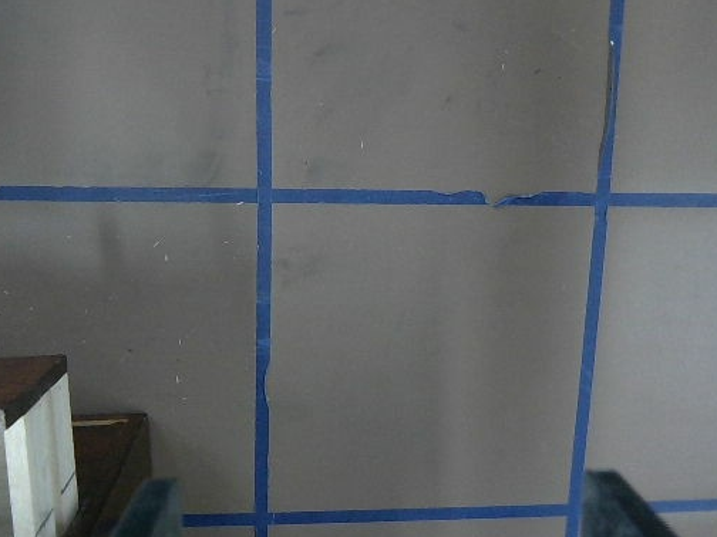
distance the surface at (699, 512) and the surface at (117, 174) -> 507 millimetres.
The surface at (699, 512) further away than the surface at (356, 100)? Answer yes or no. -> Yes.
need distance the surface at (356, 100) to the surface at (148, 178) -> 148 millimetres.
